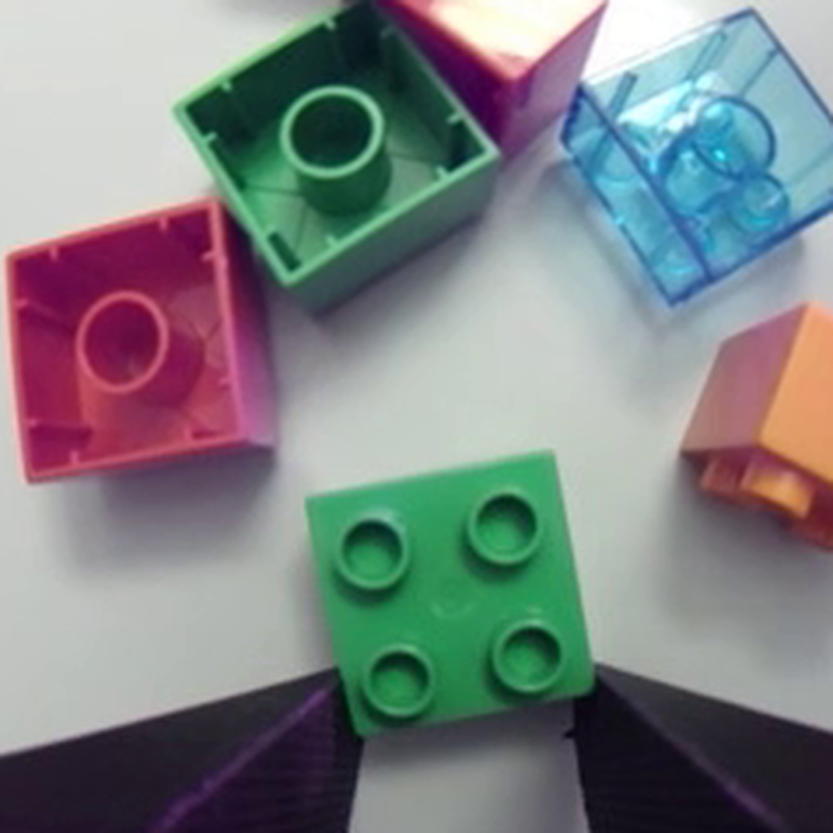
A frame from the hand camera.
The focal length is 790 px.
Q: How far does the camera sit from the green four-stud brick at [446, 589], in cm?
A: 9.8 cm.
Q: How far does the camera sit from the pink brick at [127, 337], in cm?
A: 9.9 cm.
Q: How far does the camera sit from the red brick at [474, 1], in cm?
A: 8.6 cm.
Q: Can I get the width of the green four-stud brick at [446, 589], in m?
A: 0.032 m.
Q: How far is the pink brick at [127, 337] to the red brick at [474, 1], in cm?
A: 6.3 cm.
